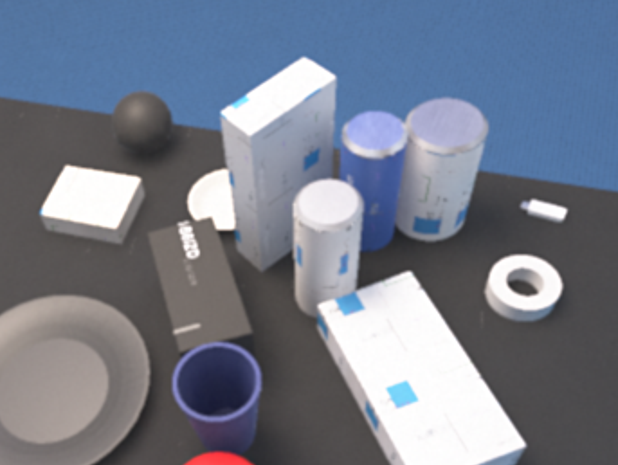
Depth reading at the spot at (339,361), in cm? Use a full sentence. -> The camera sees the spot at (339,361) at a depth of 64.5 centimetres.
How much larger is the depth of the spot at (453,92) than that of the spot at (179,300), in cm? Use a full sentence. -> Relative to the spot at (179,300), the spot at (453,92) is further back by 148.3 centimetres.
how far away is the can at (327,242) from the camera in this shot
[cm] Use a full sentence. -> The estimated depth of the can at (327,242) from the camera is 59.5 centimetres.
In three-dimensional space, how far apart are the box at (417,388) and the can at (327,242), in cm? Use a full sentence. -> distance from the box at (417,388) to the can at (327,242) is roughly 13.5 centimetres
Tell me the distance from the viewpoint to the spot at (146,373). [cm] Use a full sentence. -> The distance between the lens and the spot at (146,373) is 62.7 centimetres.
What's the distance from my viewpoint to the box at (417,388), in cm? Use a full sentence. -> As far as I can tell, the box at (417,388) is 60.0 centimetres from the camera.
So is the spot at (103,184) further from the camera than 50 centimetres, would you say? -> Yes
Check whether the spot at (72,455) lies at a greater depth than the spot at (532,307). -> No
